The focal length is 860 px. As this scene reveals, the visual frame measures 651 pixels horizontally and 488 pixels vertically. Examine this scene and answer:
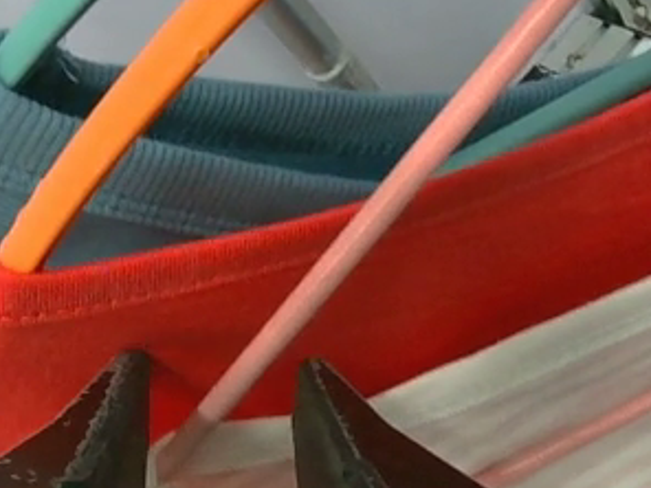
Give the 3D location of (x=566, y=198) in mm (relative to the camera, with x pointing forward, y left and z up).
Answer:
(143, -38, 7)

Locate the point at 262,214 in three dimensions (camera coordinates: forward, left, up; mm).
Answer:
(152, 11, 5)

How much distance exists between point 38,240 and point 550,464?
0.113m

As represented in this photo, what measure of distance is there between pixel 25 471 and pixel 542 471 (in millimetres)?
118

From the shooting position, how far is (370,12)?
59.4 cm

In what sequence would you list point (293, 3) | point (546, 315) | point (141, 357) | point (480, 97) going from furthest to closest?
point (293, 3) > point (546, 315) > point (141, 357) > point (480, 97)

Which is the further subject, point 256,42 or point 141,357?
point 256,42

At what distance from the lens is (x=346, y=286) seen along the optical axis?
14.0 cm

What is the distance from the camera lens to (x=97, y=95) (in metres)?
0.144

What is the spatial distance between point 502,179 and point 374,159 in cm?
4.1

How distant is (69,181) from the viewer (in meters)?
0.119

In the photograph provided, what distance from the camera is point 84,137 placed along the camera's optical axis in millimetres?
117

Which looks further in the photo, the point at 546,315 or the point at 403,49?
the point at 403,49

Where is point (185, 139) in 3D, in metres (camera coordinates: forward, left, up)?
(0.156, 0.026, 0.019)

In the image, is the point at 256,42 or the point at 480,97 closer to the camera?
the point at 480,97

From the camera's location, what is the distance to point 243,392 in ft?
0.456

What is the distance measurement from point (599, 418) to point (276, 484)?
0.066 metres

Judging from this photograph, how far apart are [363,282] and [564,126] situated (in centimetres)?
3.9

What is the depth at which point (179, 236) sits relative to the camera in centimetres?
15.0

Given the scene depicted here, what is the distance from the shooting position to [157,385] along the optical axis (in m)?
0.140

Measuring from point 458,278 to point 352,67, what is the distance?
46.9cm

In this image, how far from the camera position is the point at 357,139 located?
0.563 ft

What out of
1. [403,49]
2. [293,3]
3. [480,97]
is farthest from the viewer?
[403,49]
